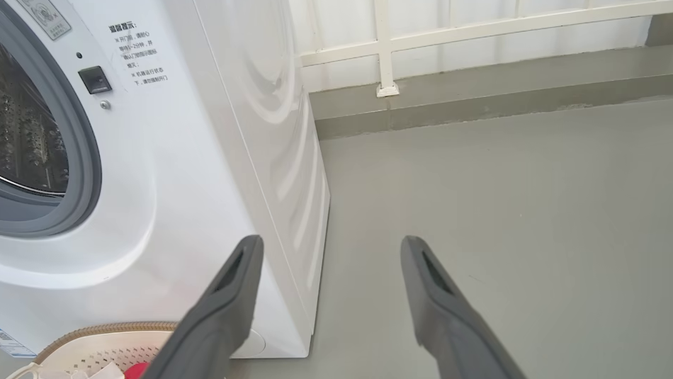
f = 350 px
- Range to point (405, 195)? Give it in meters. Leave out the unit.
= 0.979
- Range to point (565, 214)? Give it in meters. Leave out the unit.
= 0.815
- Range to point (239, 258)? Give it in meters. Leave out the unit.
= 0.101
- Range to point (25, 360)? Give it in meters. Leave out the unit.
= 0.694
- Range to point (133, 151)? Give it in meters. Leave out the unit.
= 0.382
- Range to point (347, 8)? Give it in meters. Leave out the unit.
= 1.281
